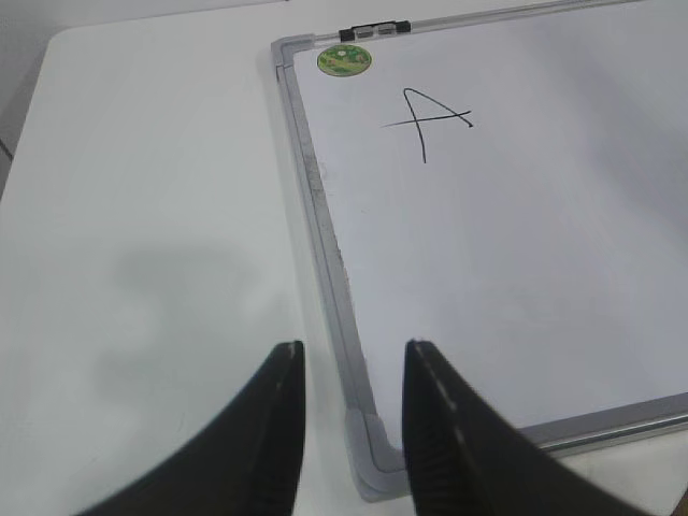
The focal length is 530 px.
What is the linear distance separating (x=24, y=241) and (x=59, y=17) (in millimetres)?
315

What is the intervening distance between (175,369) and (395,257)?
0.550ft

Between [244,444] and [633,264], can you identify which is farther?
[633,264]

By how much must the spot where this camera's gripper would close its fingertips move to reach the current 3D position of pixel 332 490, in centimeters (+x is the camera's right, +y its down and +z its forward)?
(-0.9, 10.3, 17.4)

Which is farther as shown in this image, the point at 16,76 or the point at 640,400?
the point at 16,76

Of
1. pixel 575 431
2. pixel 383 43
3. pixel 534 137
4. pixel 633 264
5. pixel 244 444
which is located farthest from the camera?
pixel 383 43

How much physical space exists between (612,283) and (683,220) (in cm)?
8.8

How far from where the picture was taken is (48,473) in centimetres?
30.3

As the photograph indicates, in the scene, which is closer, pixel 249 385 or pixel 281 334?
pixel 249 385

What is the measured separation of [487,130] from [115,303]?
33.4cm

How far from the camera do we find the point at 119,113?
0.498 meters

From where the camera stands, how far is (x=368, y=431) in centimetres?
30.9

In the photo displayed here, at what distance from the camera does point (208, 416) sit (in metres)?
0.321

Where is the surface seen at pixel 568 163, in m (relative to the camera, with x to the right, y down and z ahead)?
(0.186, -0.063, 0.441)

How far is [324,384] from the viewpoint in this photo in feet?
1.085

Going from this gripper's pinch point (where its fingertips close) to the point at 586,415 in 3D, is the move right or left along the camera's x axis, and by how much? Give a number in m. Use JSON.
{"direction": "right", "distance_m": 0.139}

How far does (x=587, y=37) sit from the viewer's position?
553 mm

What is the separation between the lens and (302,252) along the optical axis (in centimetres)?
39.5

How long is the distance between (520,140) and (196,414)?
0.339 meters

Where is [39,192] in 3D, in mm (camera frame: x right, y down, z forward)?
(-250, -39, 438)

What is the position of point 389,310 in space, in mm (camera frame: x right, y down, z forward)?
(31, 48, 360)

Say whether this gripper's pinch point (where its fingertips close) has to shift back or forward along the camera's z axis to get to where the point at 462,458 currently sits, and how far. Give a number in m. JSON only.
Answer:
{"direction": "back", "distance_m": 0.046}

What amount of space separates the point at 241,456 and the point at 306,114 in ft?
1.444

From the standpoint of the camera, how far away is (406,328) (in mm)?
351

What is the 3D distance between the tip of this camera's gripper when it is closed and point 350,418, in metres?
0.207

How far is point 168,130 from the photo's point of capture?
48.1cm

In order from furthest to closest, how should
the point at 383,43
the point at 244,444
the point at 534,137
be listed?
the point at 383,43 → the point at 534,137 → the point at 244,444
